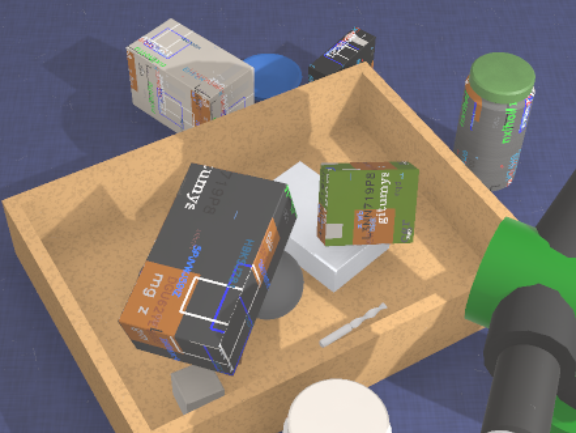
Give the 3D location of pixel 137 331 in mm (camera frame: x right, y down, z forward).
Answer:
(-124, 95, 913)

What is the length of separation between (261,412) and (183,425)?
0.074m

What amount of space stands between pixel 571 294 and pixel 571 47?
0.634 m

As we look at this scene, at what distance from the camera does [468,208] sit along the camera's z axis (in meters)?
1.058

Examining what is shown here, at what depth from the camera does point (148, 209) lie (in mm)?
1109

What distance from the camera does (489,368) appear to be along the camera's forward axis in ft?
2.423

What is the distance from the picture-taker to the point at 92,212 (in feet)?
3.519

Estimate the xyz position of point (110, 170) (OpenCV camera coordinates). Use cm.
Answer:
(-16.8, -4.3, 104.7)

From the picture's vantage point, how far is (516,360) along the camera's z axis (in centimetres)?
70.1

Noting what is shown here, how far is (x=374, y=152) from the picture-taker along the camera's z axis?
46.02 inches

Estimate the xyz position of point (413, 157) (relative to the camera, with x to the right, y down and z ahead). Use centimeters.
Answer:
(12.7, -6.0, 111.7)

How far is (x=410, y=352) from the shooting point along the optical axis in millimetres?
975

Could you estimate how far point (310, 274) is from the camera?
105.6 cm

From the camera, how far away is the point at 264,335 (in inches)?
39.70
